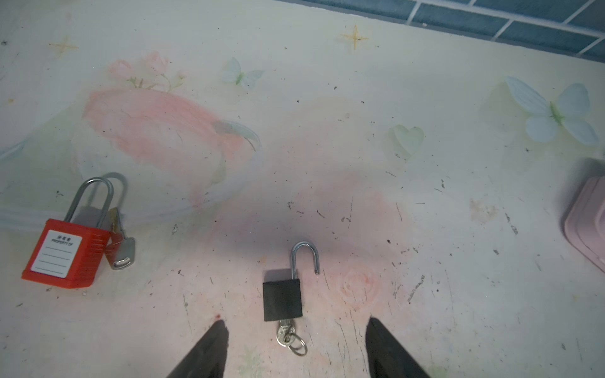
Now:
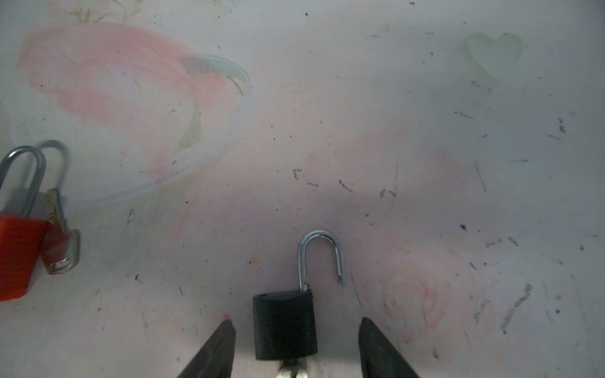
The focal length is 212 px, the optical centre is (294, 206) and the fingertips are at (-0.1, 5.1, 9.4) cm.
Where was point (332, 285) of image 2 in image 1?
[312, 276]
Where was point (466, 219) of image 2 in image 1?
[390, 236]
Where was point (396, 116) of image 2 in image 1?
[351, 171]
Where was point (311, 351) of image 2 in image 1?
[299, 315]
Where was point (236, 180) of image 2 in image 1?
[250, 207]
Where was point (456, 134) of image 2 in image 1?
[386, 185]
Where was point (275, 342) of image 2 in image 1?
[277, 309]
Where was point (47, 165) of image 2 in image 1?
[114, 192]
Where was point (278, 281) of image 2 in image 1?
[278, 273]
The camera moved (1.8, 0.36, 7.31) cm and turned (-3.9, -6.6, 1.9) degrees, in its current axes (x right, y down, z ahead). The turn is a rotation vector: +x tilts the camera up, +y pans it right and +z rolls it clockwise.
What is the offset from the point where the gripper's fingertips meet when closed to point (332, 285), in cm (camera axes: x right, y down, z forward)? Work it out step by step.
Same point in image 1: (312, 276)
Lens distortion: small
With the camera's turn undone = (312, 276) rotated by (3.9, 6.6, -1.9) degrees = (338, 260)
Parallax in y = 260 − 285 = -25 px
Pixels from centre = 260 − 206 = 54 px
Depth = (focal length × move down − pixels from centre × move ahead) ÷ parallax = (212 × 0.36 − 54 × 7.31) ÷ (-25) = (76.32 − 394.74) ÷ (-25) = -318.42 ÷ (-25) = 12.7 cm
Right of the camera ≈ 2.3 cm
Down from the camera ≈ 4.5 cm
From the fingertips = (right, down, depth) − fingertips = (2.3, 4.5, 12.7) − (-0.1, 5.1, 9.4) = (2.4, -0.6, 3.3) cm
Between the fingers? no
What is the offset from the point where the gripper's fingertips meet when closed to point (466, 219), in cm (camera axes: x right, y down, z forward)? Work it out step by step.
Same point in image 1: (390, 236)
Lens distortion: small
With the camera's turn undone = (390, 236) rotated by (3.9, 6.6, -1.9) degrees = (421, 219)
Parallax in x = 421 − 466 = -45 px
Pixels from centre = 421 − 294 = 127 px
Depth = (focal length × move right − pixels from centre × move ahead) ÷ parallax = (212 × 1.8 − 127 × 7.31) ÷ (-45) = (381.6 − 928.37) ÷ (-45) = -546.77 ÷ (-45) = 12.2 cm
Right of the camera = (x − centre x) × depth ÷ focal length = (466 − 294) × 12.2 ÷ 212 = 9.9 cm
Down from the camera = (y − centre y) × depth ÷ focal length = (219 − 206) × 12.2 ÷ 212 = 0.7 cm
From the fingertips = (right, down, depth) − fingertips = (9.9, 0.7, 12.2) − (-0.1, 5.1, 9.4) = (10.0, -4.4, 2.8) cm
Between the fingers? no
